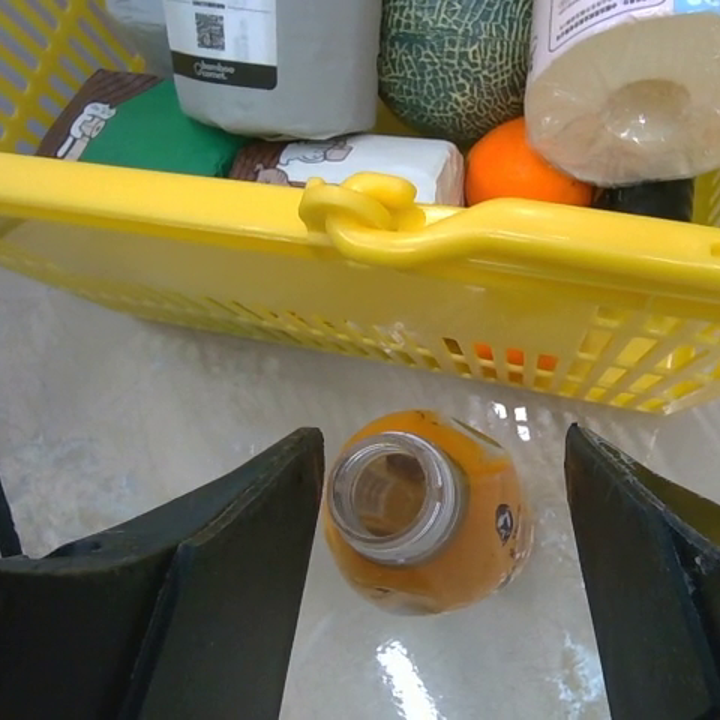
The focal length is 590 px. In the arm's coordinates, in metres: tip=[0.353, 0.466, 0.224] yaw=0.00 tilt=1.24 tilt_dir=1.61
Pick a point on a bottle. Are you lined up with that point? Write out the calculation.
Bottle: at (429, 516)
Where the gripper would land if lowered vertically: (442, 441)
Offset right in the picture ≈ -0.003 m
Offset up in the picture ≈ -0.019 m
Picture right, in the arm's axes = (cos(yaw), sin(yaw)) = (cos(0.00), sin(0.00)) = (1.000, 0.000)
Picture up, in the arm's axes = (-sin(yaw), cos(yaw)) = (0.000, 1.000)
Move = offset right · picture right + offset up · picture up = -0.003 · (1.000, 0.000) + (-0.019) · (0.000, 1.000) = (-0.003, -0.019) m
New position = tip + move = (0.353, 0.466) + (-0.003, -0.019) = (0.350, 0.447) m
Length of the move = √((-0.003)² + (-0.019)²) = 0.019 m
Lined up (within 0.02 m)? 0.019 < 0.02, so yes
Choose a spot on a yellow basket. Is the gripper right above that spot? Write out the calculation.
Yellow basket: at (183, 261)
Where the gripper would land if lowered vertically: (442, 441)
Offset right in the picture ≈ -0.103 m
Offset up in the picture ≈ 0.079 m
Picture right, in the arm's axes = (cos(yaw), sin(yaw)) = (cos(0.00), sin(0.00)) = (1.000, 0.000)
Picture up, in the arm's axes = (-sin(yaw), cos(yaw)) = (0.000, 1.000)
Move = offset right · picture right + offset up · picture up = -0.103 · (1.000, 0.000) + 0.079 · (0.000, 1.000) = (-0.103, 0.079) m
New position = tip + move = (0.353, 0.466) + (-0.103, 0.079) = (0.250, 0.545) m
Length of the move = √((-0.103)² + 0.079²) = 0.130 m
Lined up (within 0.02 m)? 0.130 ≥ 0.02, so no
